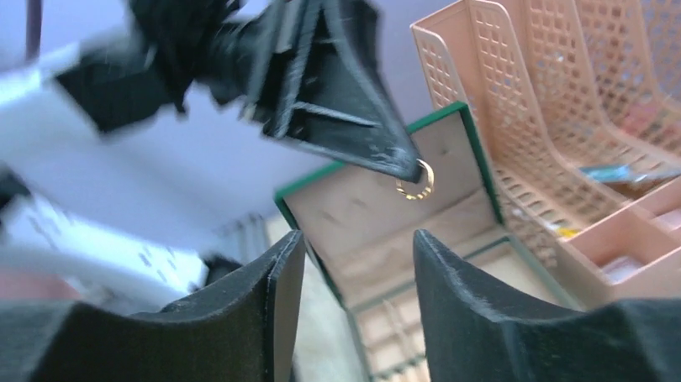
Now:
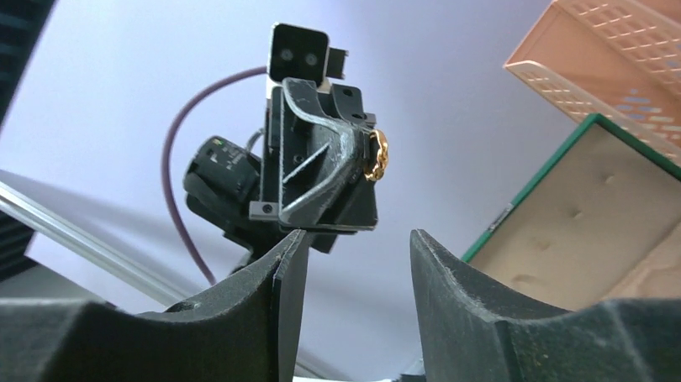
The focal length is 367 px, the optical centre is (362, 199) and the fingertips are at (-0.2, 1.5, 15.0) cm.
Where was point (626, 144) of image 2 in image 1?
[466, 134]
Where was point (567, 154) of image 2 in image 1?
[429, 125]
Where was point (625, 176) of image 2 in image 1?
[455, 156]
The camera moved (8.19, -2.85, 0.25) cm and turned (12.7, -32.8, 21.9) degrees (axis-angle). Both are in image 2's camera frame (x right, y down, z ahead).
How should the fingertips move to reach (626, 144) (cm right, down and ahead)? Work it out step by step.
Same point in image 1: (466, 134)
Lens distortion: small
Without the rotation = (466, 134) rotated by (-12.7, 32.8, -21.9) degrees = (727, 110)
Parallax in x = 727 − 626 = 101 px
Pixels from centre = 727 − 362 = 365 px
Depth = (focal length × move right − pixels from centre × move ahead) ÷ parallax = (367 × 8.19 − 365 × 0.25) ÷ 101 = (3005.73 − 91.25) ÷ 101 = 2914.48 ÷ 101 = 28.9 cm
Right of the camera ≈ 21.1 cm
Down from the camera ≈ -4.4 cm
From the fingertips = (right, down, depth) − fingertips = (21.1, -4.4, 28.9) − (-0.2, 1.5, 15.0) = (21.3, -5.9, 13.9) cm
Would the fingertips close on that exact spot? no
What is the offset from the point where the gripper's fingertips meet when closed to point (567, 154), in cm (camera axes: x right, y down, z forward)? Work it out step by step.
Same point in image 1: (429, 125)
Lens distortion: small
Without the rotation = (429, 125) rotated by (-12.7, 32.8, -21.9) degrees = (661, 125)
Parallax in x = 661 − 567 = 94 px
Pixels from centre = 661 − 362 = 299 px
Depth = (focal length × move right − pixels from centre × move ahead) ÷ parallax = (367 × 8.19 − 299 × 0.25) ÷ 94 = (3005.73 − 74.75) ÷ 94 = 2930.98 ÷ 94 = 31.2 cm
Right of the camera ≈ 17.6 cm
Down from the camera ≈ -3.9 cm
From the fingertips = (right, down, depth) − fingertips = (17.6, -3.9, 31.2) − (-0.2, 1.5, 15.0) = (17.8, -5.4, 16.2) cm
Would the fingertips close on that exact spot? no
